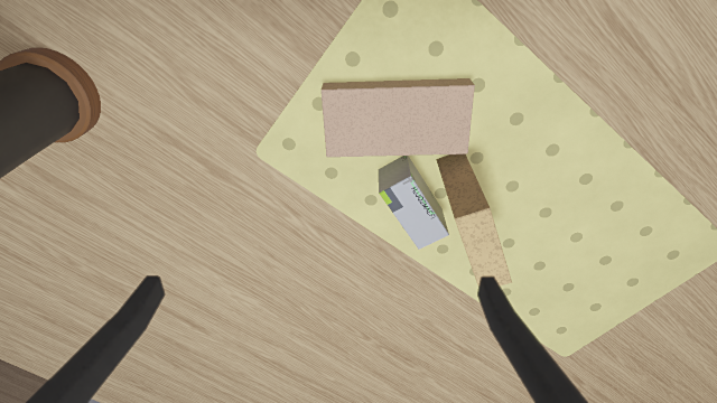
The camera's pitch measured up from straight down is 31°.
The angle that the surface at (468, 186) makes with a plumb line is 0°.
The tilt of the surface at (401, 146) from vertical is 90°.
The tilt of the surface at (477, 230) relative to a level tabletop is 0°.
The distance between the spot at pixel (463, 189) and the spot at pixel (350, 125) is 12 centimetres.
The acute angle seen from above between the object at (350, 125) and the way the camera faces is 86°.
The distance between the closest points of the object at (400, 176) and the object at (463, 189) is 1 centimetre.
